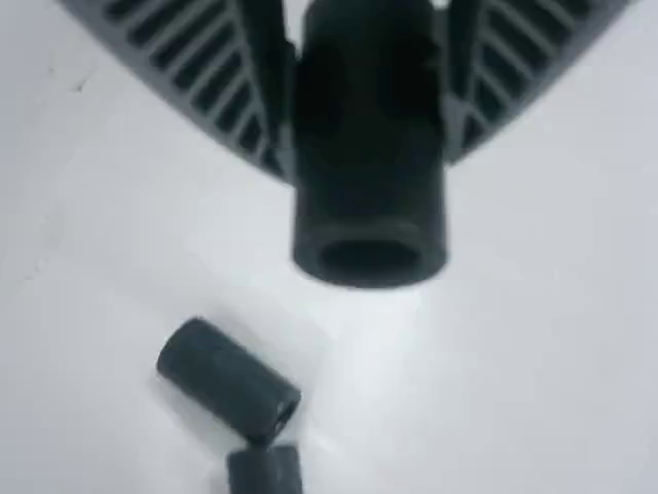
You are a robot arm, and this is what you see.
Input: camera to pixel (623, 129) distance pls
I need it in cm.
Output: Close to 23.8 cm.
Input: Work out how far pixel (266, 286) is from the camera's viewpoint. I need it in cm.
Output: It's about 26.3 cm away.
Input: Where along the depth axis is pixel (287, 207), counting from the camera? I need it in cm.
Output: It's roughly 25.4 cm from the lens.
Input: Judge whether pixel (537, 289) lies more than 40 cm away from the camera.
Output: No
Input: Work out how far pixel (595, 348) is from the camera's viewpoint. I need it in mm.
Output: Somewhere near 256 mm.
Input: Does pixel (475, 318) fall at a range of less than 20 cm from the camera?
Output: No
